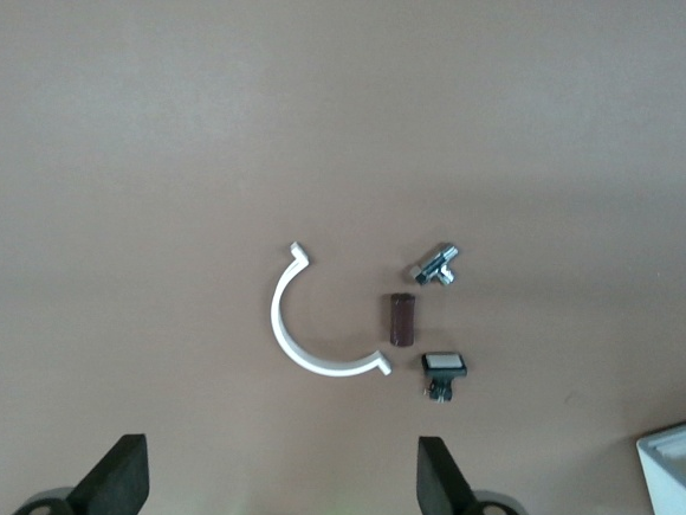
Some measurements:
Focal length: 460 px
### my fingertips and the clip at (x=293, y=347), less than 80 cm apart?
yes

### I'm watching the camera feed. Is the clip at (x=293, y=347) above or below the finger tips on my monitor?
above

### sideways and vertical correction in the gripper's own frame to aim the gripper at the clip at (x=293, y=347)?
1.2 cm left, 4.8 cm down

